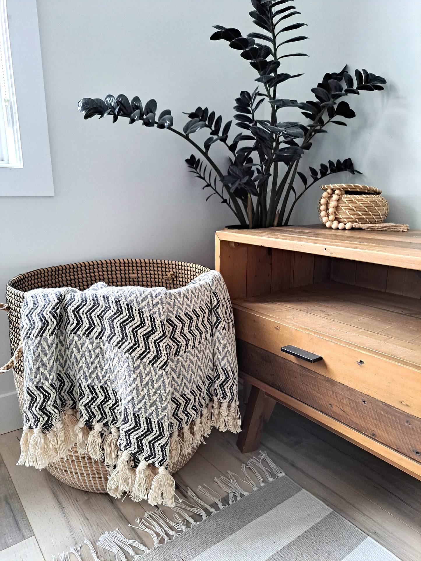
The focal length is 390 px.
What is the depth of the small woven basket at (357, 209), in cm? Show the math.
Endpoints: (318, 206), (388, 206)
Real size ≈ 20.4 cm
Apparent size = 388 − 318 = 70 px
Depth = focal length × real size / apparent size = 390 × 20.4 / 70 = 113.7 cm
